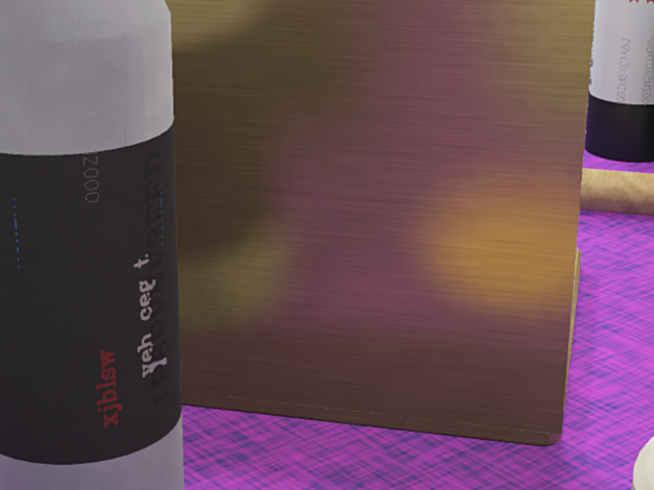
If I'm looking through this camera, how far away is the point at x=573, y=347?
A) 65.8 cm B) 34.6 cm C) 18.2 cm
A
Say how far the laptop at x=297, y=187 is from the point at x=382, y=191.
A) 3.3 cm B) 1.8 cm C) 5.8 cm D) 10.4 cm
A
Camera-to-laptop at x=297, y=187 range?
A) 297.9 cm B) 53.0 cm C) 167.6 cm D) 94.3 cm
B
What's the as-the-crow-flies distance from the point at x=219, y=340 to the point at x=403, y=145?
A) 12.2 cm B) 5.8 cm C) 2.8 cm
A
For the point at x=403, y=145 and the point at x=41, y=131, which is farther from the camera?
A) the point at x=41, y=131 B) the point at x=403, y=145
B
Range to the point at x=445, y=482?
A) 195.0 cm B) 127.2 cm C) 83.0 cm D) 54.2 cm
D
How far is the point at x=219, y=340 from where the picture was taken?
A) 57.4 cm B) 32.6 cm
A
